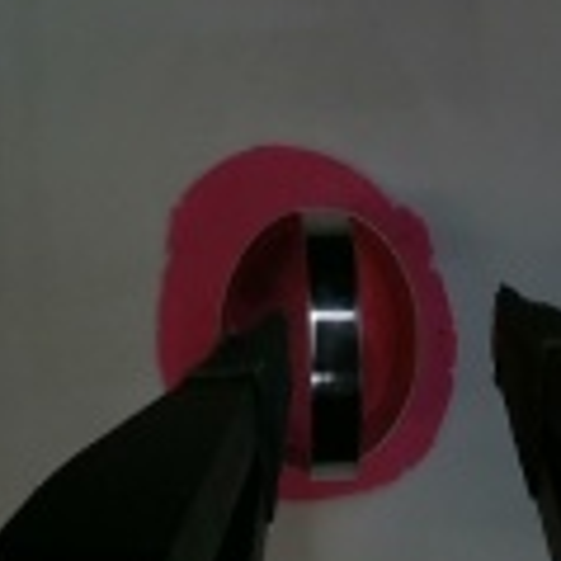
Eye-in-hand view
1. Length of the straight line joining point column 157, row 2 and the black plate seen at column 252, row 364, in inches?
Not found.
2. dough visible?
Yep.
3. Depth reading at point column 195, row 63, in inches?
10.1
